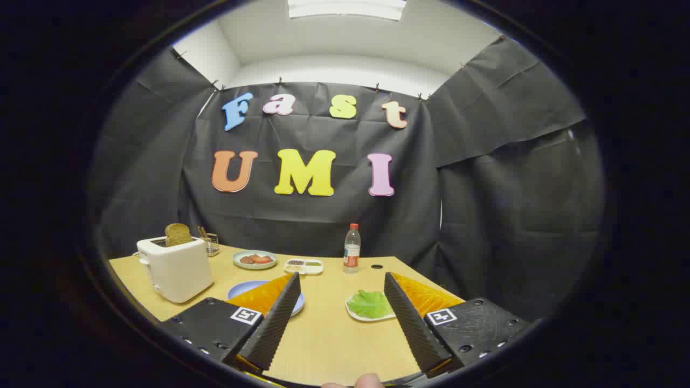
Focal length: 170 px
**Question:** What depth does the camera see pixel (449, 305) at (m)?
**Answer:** 0.072 m

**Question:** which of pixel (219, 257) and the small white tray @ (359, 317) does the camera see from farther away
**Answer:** pixel (219, 257)

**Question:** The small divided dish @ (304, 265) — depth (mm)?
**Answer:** 650 mm

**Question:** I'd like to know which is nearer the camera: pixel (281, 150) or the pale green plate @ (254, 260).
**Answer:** the pale green plate @ (254, 260)

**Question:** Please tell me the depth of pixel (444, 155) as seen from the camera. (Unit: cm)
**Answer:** 105.4 cm

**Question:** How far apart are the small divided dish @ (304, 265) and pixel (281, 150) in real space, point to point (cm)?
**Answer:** 79.8 cm

